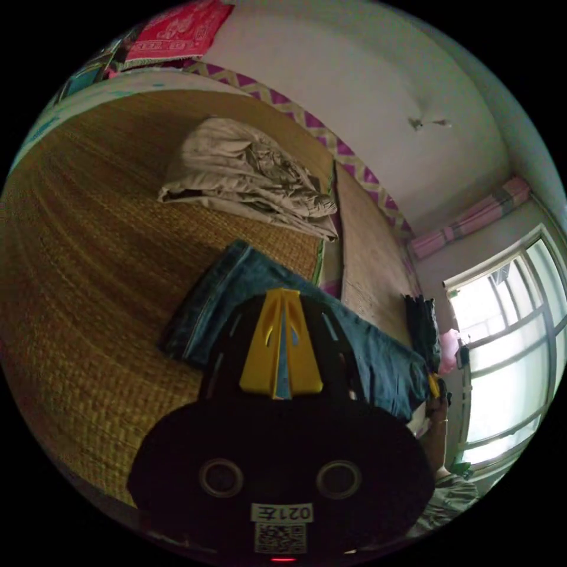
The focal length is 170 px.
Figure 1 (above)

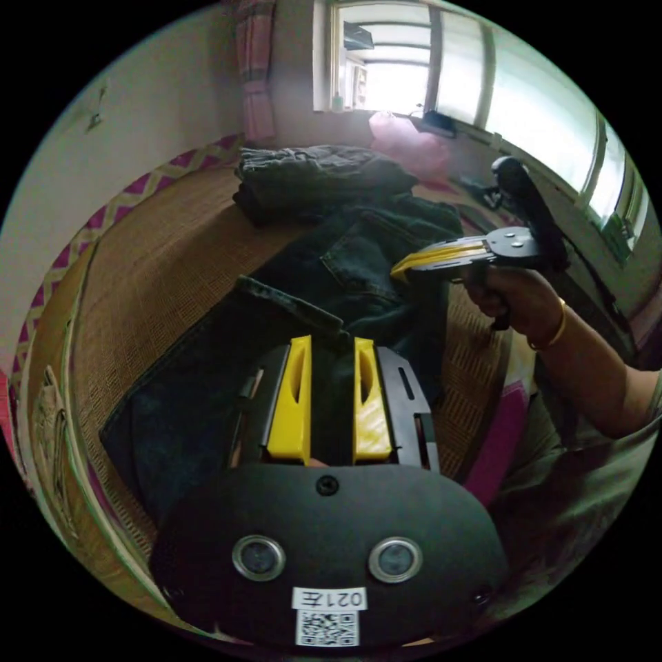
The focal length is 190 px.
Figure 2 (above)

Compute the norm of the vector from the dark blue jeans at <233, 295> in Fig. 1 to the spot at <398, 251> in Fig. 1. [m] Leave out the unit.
1.943
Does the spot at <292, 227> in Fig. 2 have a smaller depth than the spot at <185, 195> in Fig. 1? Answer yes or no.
No.
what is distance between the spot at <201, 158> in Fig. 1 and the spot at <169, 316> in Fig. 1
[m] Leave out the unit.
0.346
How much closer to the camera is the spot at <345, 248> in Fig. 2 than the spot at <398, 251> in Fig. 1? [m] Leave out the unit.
1.250
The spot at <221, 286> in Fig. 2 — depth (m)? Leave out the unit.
0.412
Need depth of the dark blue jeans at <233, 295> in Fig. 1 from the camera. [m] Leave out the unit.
0.277
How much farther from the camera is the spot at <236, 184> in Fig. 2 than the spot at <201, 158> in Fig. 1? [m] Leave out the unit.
0.491
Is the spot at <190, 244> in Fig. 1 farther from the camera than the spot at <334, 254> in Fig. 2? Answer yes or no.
No.
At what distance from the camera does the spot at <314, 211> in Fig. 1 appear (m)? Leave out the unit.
0.506
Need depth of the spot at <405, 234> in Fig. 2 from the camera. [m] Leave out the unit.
0.371
